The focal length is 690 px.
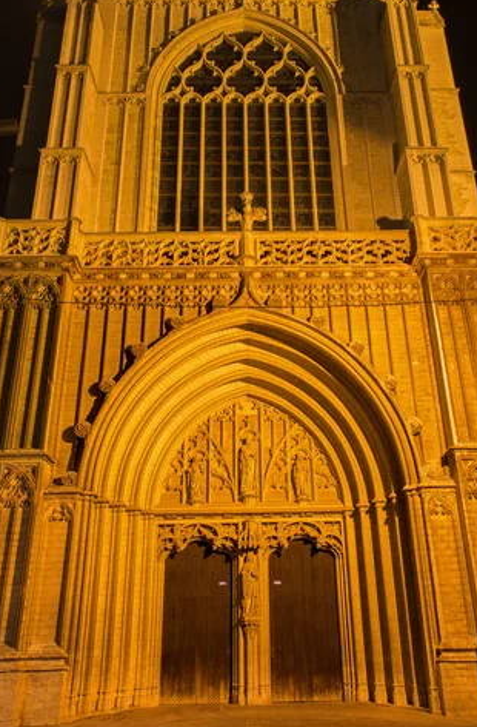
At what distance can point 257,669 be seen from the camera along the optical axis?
11.2 m

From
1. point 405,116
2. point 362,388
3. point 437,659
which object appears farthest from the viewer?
point 405,116

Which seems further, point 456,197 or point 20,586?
point 456,197

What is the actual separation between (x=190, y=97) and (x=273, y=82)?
2088 millimetres

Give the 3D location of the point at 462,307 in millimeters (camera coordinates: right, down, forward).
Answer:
(3889, -977, 11915)

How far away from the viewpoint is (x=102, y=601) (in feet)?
35.0

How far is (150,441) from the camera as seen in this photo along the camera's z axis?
12.0m

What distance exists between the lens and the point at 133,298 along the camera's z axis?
41.1 ft

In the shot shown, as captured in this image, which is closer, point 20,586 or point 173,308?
point 20,586

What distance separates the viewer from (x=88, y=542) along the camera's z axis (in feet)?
35.1

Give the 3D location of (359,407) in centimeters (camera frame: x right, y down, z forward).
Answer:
(208, 75, 1189)

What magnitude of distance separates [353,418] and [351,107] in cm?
791

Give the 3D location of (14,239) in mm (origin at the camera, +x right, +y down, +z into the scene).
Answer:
(-4138, -2294, 12789)

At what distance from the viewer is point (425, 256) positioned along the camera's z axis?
12303 millimetres

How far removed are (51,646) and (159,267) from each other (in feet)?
21.0

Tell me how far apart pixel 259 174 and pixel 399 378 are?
20.6ft

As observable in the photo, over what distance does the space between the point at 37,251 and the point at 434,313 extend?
720 centimetres

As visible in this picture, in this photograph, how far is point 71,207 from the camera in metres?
13.4

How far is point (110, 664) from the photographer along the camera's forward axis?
10.5 meters

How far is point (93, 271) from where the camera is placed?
1266cm

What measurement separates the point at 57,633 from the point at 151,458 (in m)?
3.13

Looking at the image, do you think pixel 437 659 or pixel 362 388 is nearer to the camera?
pixel 437 659

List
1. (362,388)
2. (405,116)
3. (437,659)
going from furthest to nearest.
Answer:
1. (405,116)
2. (362,388)
3. (437,659)
